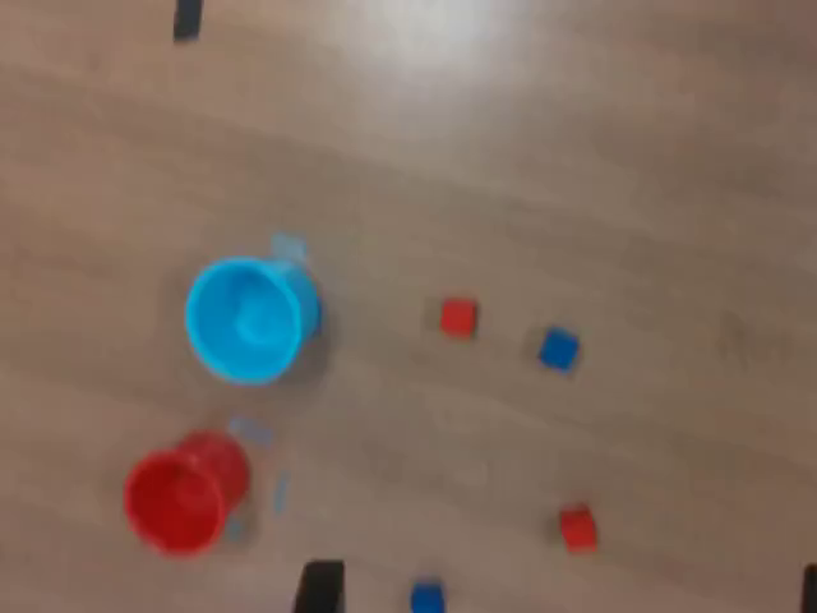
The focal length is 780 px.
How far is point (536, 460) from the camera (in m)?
0.685
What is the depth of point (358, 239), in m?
0.676
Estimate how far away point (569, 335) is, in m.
0.657
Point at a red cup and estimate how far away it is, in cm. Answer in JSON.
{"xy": [183, 491], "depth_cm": 75.0}
